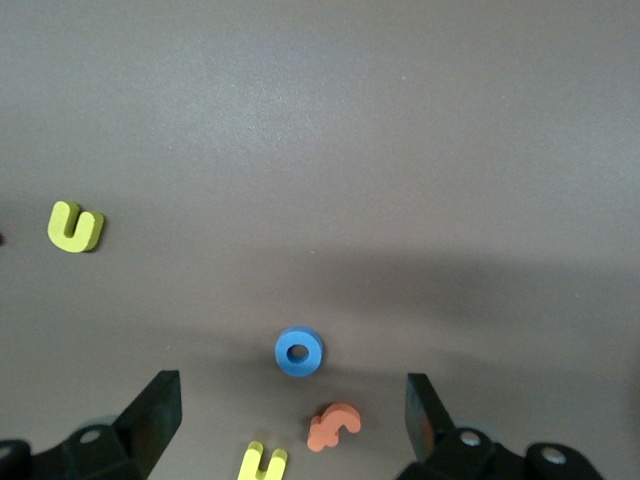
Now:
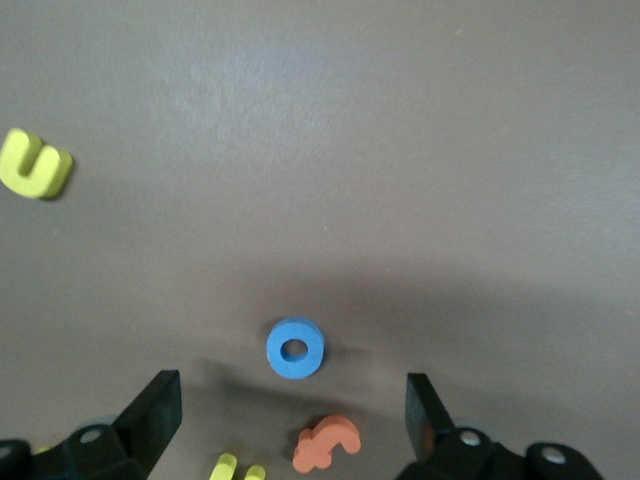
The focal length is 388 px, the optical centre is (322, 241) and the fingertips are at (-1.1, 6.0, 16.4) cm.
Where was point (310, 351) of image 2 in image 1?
[311, 353]
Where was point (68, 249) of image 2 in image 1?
[109, 290]
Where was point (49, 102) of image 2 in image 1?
[81, 175]
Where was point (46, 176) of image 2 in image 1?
[86, 234]
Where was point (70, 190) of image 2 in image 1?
[105, 243]
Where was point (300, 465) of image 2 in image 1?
[313, 445]
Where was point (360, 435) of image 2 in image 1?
[361, 418]
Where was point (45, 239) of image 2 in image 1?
[90, 284]
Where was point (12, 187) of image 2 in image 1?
[61, 246]
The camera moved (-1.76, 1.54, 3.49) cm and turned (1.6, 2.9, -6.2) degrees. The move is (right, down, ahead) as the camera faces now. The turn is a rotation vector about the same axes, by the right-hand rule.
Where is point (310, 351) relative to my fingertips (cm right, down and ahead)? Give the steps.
In image 1: (311, 353)
Lens distortion: small
Corrected for the turn = (311, 353) rotated by (-1.6, -2.9, 6.2) degrees = (278, 362)
Parallax in x = 278 - 310 = -32 px
Pixels from centre = 278 - 322 = -44 px
Depth = (focal length × move right - pixels from centre × move ahead) / parallax = (388 × (-1.76) - (-44) × 3.49) / (-32) = (-682.88 - (-153.56)) / (-32) = -529.32 / (-32) = 16.5 cm
Right of the camera = (x - centre x) × depth / focal length = (310 - 322) × 16.5 / 388 = -0.5 cm
Down from the camera = (y - centre y) × depth / focal length = (351 - 241) × 16.5 / 388 = 4.7 cm
From the fingertips = (right, down, depth) - fingertips = (-0.5, 4.7, 16.5) - (-1.1, 6.0, 16.4) = (0.6, -1.3, 0.1) cm
If I closed now, would that point be between the fingertips? maybe
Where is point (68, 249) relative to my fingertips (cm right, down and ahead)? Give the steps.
In image 1: (109, 290)
Lens distortion: small
Corrected for the turn = (109, 290) rotated by (-1.6, -2.9, 6.2) degrees = (77, 277)
Parallax in y = 277 - 249 = 28 px
Pixels from centre = 277 - 241 = 36 px
Depth = (focal length × move down - pixels from centre × move ahead) / parallax = (388 × 1.54 - 36 × 3.49) / 28 = (597.52 - 125.64) / 28 = 471.88 / 28 = 16.9 cm
Right of the camera = (x - centre x) × depth / focal length = (68 - 322) × 16.9 / 388 = -11.1 cm
Down from the camera = (y - centre y) × depth / focal length = (249 - 241) × 16.9 / 388 = 0.3 cm
From the fingertips = (right, down, depth) - fingertips = (-11.1, 0.3, 16.9) - (-1.1, 6.0, 16.4) = (-10.0, -5.7, 0.5) cm
If I closed now, would that point be between the fingertips? no
